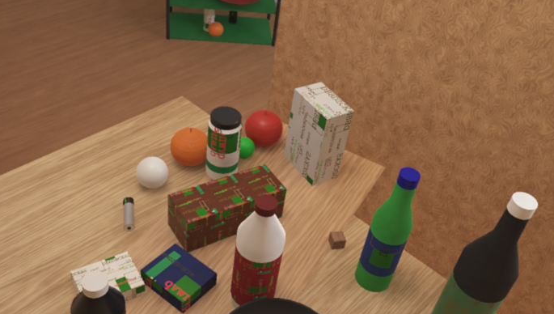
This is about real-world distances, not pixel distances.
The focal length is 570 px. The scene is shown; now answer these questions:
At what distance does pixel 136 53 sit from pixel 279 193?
1.859 meters

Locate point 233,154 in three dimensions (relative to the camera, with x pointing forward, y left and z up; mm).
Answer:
(1041, 79, 5)

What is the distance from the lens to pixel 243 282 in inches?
32.30

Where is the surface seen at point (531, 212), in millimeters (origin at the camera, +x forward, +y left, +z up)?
(673, -301, -66)

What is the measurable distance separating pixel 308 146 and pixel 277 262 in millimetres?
324

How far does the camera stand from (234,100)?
2.444m

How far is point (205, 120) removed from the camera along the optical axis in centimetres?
122.3

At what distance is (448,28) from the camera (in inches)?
44.36

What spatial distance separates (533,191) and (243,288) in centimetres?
65.7

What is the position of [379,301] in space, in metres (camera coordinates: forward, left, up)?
(0.913, -0.165, -0.231)

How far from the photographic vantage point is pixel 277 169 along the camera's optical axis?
1129 mm

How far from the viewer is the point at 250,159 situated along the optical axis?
3.745ft

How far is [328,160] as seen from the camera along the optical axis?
3.549ft

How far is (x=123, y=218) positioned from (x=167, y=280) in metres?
0.167

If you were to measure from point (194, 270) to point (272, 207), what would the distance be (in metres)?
0.206

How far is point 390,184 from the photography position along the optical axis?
140.2 centimetres

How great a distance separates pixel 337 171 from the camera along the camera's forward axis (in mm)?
1120
